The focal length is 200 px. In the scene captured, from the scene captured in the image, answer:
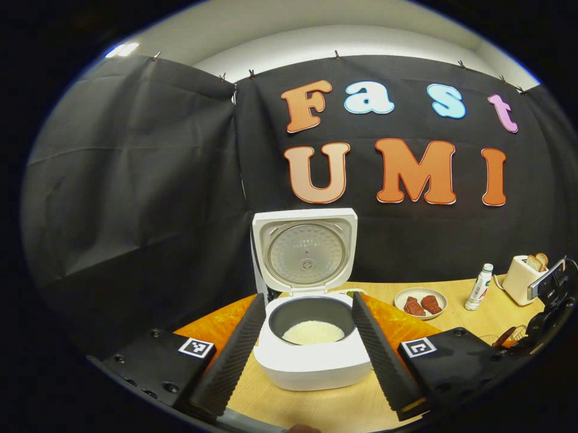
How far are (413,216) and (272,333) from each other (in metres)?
0.719

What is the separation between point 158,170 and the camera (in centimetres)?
60.0

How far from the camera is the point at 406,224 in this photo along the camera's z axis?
709mm

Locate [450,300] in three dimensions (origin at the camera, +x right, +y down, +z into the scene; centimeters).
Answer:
(58.3, 35.2, 45.3)

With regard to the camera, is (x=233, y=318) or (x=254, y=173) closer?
(x=233, y=318)

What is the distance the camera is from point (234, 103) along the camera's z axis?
1.050 meters

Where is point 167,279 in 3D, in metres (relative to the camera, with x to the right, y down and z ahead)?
(-0.490, 0.280, 0.620)

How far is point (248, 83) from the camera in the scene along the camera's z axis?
3.223ft

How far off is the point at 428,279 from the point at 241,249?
98.8 cm

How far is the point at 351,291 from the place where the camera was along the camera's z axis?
682mm

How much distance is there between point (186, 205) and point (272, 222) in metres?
0.517

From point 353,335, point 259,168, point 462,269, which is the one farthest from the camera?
point 259,168

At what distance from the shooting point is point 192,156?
0.764 m

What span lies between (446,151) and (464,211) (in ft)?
0.981

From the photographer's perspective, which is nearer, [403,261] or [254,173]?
[403,261]

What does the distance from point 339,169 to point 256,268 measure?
816 mm

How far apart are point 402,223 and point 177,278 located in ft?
3.221

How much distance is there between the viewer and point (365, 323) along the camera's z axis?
0.100m

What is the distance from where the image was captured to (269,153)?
99.5 centimetres

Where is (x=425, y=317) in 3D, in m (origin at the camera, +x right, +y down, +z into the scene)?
(0.407, 0.350, 0.397)

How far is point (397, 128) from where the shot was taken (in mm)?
655

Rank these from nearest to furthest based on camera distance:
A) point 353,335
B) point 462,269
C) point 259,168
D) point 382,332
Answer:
point 382,332
point 353,335
point 462,269
point 259,168

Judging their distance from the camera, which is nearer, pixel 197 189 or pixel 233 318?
pixel 233 318
